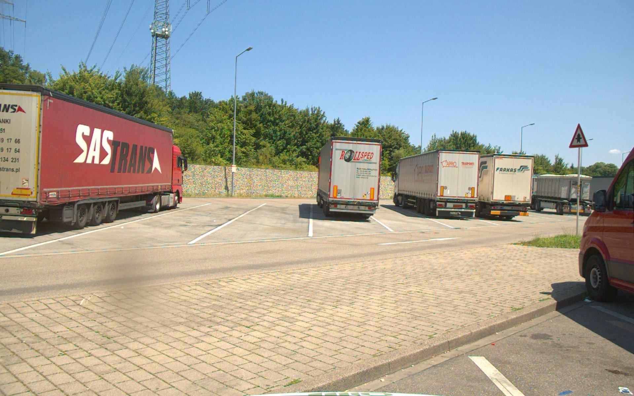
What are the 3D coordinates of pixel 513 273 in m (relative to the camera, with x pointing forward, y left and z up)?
(9.87, -3.55, -1.38)

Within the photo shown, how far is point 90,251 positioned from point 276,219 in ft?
41.3

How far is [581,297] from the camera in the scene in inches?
318

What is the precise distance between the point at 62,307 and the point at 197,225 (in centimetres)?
1475

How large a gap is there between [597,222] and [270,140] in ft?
163

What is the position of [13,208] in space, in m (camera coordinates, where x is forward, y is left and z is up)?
(14.73, 8.54, -0.35)

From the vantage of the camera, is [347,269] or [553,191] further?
[553,191]

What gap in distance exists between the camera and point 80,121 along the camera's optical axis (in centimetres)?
1698

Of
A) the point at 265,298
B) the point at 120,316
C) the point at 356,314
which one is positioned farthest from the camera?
the point at 265,298

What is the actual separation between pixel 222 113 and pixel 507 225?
31800 millimetres

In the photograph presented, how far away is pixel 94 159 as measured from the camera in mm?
18165

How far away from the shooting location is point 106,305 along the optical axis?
20.7 feet

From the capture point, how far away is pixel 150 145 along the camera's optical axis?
955 inches

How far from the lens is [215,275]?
9382 millimetres

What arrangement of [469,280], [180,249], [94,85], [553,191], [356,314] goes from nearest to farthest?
[356,314], [469,280], [180,249], [94,85], [553,191]

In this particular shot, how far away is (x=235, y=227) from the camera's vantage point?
67.9ft

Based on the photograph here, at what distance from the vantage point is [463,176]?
105 feet

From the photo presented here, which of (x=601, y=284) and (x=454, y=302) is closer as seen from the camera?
(x=454, y=302)

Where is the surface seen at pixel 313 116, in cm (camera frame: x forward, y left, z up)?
(6240, 100, 871)

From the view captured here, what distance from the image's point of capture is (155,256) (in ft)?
39.7

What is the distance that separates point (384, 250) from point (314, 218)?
44.6 feet

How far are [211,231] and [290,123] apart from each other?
40.6 m

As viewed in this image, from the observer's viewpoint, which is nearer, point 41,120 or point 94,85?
point 41,120
